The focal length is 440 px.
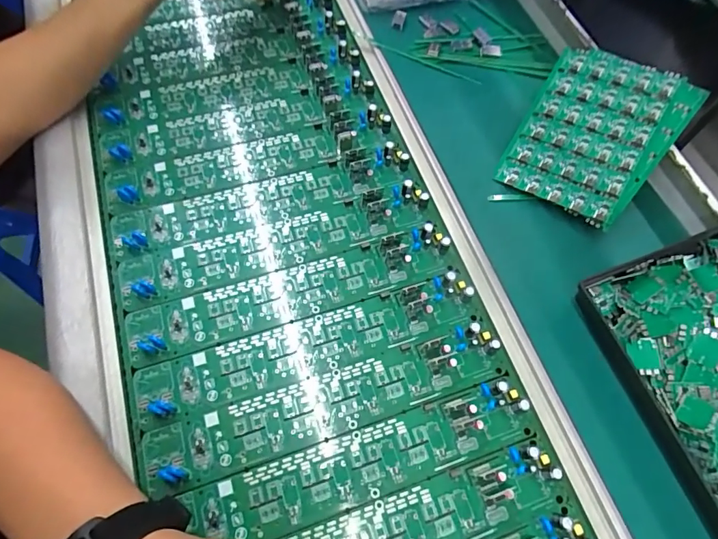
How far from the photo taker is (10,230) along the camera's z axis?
80.8 centimetres

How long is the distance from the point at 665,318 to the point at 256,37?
52.0 centimetres

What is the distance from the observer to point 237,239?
0.406 m

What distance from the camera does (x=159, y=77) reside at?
0.491 metres

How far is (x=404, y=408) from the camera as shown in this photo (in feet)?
1.138

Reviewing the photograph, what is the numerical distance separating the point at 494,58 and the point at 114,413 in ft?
1.745

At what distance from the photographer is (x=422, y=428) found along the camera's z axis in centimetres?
34.0

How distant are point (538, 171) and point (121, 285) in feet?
1.306

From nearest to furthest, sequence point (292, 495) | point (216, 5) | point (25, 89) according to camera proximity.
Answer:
1. point (292, 495)
2. point (25, 89)
3. point (216, 5)

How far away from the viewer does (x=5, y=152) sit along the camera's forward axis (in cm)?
41.2

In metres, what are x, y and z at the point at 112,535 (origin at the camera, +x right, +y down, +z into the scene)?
(-0.122, 0.131, 0.217)

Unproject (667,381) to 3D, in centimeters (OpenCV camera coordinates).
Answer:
(23.2, 8.4, 33.1)

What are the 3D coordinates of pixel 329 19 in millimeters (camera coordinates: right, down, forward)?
(-37, -311, 547)

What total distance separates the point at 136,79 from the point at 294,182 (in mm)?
224

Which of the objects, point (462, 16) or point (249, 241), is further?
point (462, 16)

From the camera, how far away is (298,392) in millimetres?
349

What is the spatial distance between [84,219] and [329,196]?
22.2cm

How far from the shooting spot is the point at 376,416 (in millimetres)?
343

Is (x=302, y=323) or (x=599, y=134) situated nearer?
(x=302, y=323)

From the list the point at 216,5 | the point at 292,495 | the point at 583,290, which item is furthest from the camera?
the point at 216,5

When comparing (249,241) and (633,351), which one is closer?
(633,351)

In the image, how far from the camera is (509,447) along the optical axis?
0.337 m

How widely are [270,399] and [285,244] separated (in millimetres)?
139
